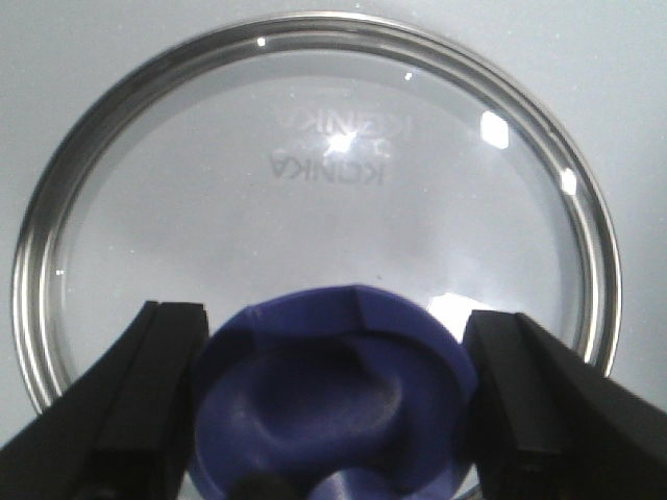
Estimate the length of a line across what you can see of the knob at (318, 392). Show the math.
Actual span ~ 5.1 cm
Endpoints: (194, 392), (474, 392)
Apparent span = 474 - 194 = 280 px
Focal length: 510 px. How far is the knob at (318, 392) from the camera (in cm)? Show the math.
Distance from the camera = focal length * actual span / apparent span = 510 * 5.1 / 280 = 9.3 cm
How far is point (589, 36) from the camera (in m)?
0.146
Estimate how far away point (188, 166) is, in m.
0.149
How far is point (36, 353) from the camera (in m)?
0.153
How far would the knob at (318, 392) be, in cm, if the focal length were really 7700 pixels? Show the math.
Distance from the camera = focal length * actual span / apparent span = 7700 * 5.1 / 280 = 140.2 cm
